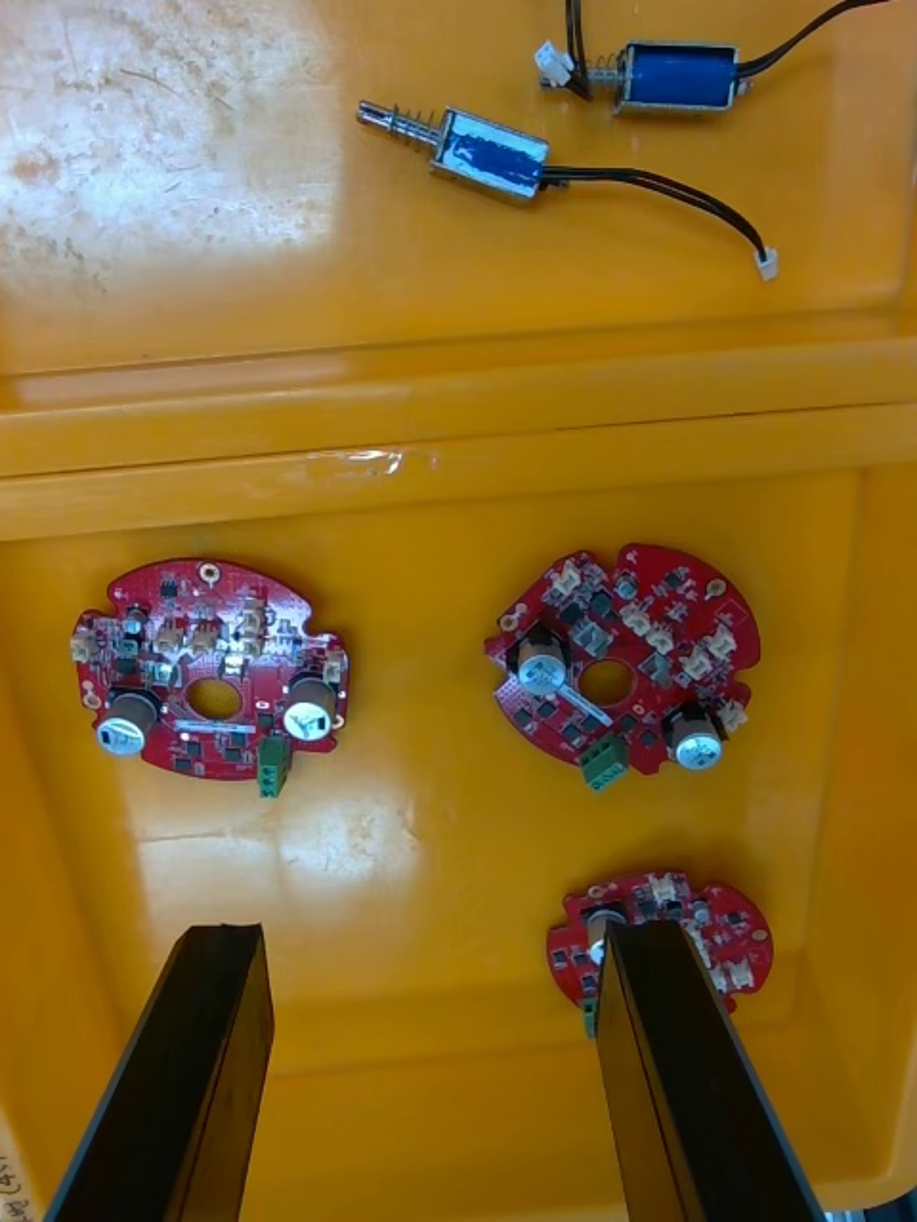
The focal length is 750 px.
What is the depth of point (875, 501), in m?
0.247
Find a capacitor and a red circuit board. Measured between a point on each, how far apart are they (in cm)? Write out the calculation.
Capacitor: at (128, 722), depth ≈ 24.4 cm
Red circuit board: at (667, 613), depth ≈ 25.1 cm
Offset in the image plane ≈ 18.1 cm
Depth offset = 25.1 − 24.4 = 0.7 cm
Straight-line distance = √(offset in the image plane² + depth offset²) = √(18.1² + 0.7²) = 18.1 cm
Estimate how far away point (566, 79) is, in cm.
20.1
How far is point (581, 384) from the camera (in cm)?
17.4
